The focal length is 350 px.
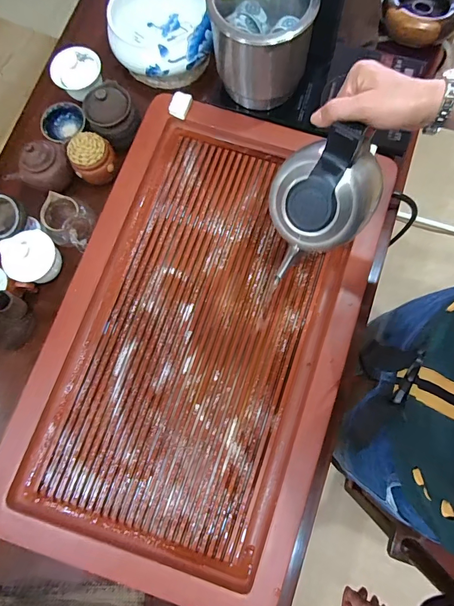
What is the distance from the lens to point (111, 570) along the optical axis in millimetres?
490

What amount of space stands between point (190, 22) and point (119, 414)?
78.0cm

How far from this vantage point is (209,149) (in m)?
0.659

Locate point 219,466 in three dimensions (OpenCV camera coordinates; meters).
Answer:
(-0.012, 0.255, 0.525)

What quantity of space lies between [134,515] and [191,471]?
0.105m

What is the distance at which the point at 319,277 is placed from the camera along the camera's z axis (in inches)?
22.95

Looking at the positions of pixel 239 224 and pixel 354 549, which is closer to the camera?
pixel 239 224

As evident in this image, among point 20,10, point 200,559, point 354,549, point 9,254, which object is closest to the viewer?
point 200,559

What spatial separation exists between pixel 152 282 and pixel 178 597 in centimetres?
47.7

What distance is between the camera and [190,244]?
61.7cm

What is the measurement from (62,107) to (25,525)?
0.733 meters

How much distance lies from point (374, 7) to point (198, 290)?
657 mm

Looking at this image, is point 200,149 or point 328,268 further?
point 200,149

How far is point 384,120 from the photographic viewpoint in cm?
35.6

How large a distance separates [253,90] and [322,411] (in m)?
0.553

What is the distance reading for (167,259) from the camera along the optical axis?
24.07 inches

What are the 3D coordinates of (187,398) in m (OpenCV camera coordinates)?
(-0.062, 0.154, 0.551)

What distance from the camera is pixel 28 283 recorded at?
61.2cm

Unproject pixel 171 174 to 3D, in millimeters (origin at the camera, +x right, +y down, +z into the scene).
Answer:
(-98, -230, 648)

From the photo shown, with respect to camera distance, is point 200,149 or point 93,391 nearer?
point 93,391

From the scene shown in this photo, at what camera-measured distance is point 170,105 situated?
26.22 inches

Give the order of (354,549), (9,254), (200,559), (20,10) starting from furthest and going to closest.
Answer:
(20,10), (354,549), (9,254), (200,559)

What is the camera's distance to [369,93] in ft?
1.142
